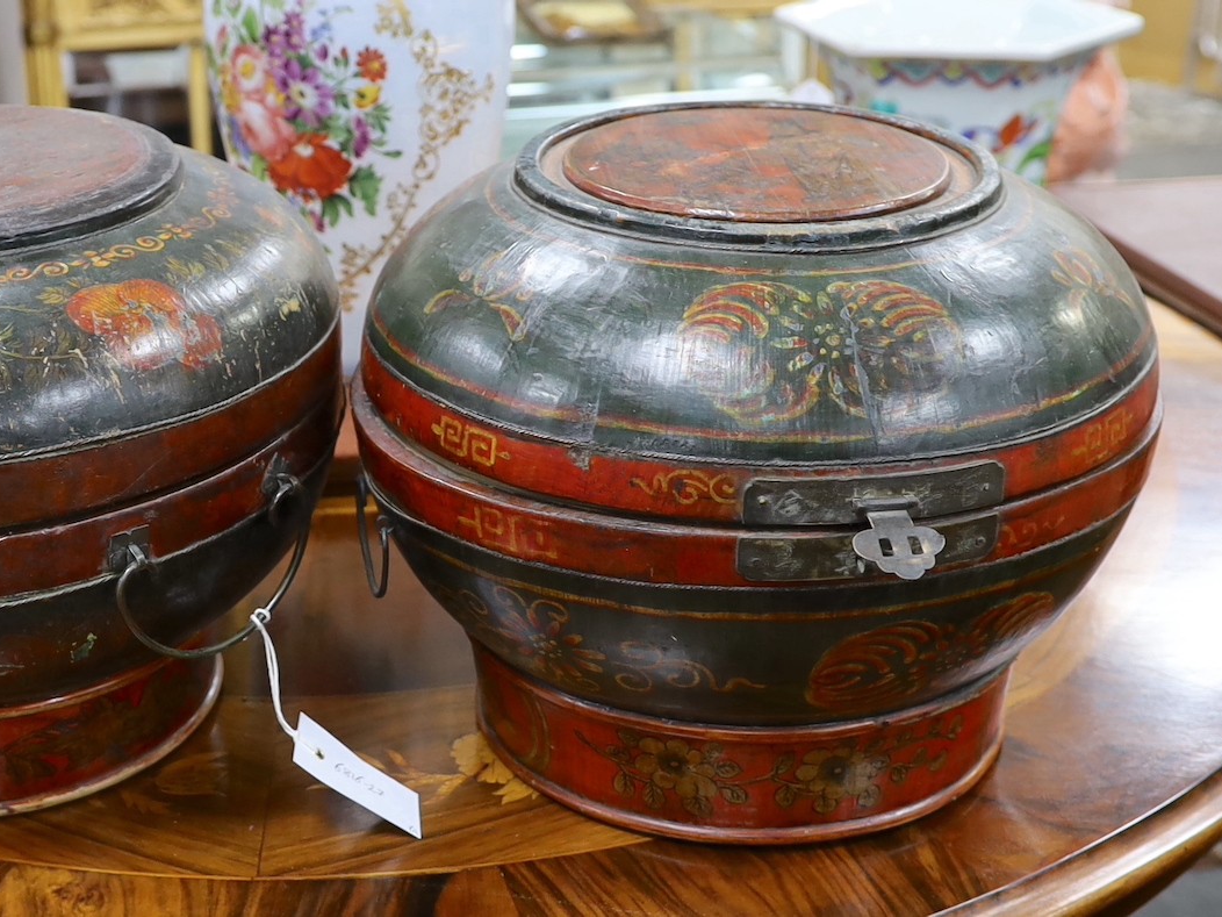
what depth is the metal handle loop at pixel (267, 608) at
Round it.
114 centimeters
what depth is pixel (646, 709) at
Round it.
110 centimeters
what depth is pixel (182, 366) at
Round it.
108 centimeters
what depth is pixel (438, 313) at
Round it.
109 centimeters
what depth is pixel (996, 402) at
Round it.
101 centimeters
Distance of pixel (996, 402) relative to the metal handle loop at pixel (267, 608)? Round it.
33 centimeters
